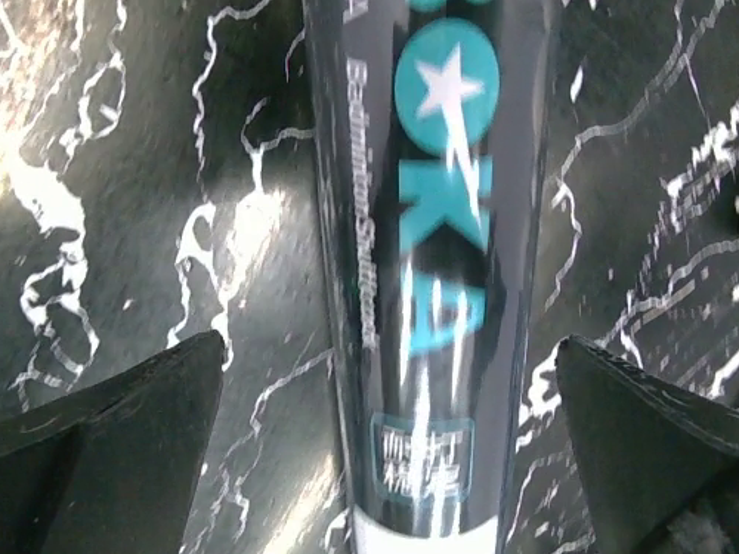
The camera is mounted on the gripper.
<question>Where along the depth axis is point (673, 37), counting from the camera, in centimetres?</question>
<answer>19.9 centimetres.</answer>
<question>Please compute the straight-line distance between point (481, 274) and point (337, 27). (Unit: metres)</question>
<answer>0.070 metres.</answer>
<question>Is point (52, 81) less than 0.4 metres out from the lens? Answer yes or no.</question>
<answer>Yes.</answer>
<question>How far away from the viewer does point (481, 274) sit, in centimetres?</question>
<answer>15.1 centimetres.</answer>
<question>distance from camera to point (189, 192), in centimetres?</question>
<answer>19.3 centimetres.</answer>
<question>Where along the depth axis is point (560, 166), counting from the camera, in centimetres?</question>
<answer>21.5 centimetres.</answer>
